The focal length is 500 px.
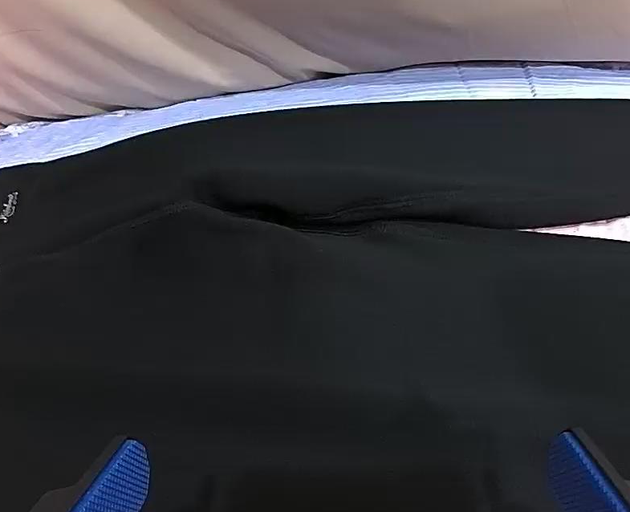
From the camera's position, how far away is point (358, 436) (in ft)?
0.616

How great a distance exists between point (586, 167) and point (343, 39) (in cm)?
25.1

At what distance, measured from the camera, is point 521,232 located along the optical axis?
0.902 feet

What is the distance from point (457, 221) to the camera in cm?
28.3

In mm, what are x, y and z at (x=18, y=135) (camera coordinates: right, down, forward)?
(-377, -158, 533)

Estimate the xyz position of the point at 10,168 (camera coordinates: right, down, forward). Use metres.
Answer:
(-0.303, -0.091, 0.420)

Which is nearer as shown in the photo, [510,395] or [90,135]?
[510,395]

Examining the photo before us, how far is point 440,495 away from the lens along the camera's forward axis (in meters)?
0.164

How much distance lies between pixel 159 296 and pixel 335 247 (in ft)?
0.328

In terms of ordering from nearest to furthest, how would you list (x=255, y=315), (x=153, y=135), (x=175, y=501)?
1. (x=175, y=501)
2. (x=255, y=315)
3. (x=153, y=135)

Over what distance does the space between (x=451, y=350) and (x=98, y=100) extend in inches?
19.06

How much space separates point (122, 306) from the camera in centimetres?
25.2

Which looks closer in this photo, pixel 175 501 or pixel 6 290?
pixel 175 501

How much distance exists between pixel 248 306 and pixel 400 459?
109mm

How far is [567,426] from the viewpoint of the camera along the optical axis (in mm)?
177

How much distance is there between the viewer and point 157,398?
211mm

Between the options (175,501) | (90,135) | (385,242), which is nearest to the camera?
(175,501)

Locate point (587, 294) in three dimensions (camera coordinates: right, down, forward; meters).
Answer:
(0.142, 0.018, 0.231)

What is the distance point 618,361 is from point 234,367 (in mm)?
181

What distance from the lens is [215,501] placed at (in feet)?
0.571

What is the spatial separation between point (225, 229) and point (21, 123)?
0.451 metres

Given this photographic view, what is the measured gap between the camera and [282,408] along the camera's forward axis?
0.662ft

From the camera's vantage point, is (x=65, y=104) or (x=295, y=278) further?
(x=65, y=104)
